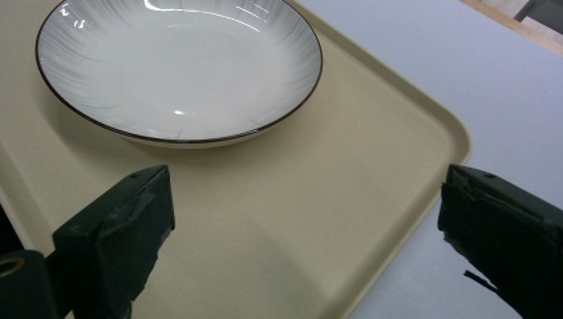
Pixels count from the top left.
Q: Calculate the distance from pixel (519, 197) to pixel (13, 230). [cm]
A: 20.0 centimetres
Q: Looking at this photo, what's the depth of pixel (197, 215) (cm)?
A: 16.3 centimetres
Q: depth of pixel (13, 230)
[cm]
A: 13.8 centimetres
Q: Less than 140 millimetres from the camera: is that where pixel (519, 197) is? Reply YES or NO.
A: YES
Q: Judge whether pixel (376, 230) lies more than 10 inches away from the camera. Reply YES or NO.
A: NO
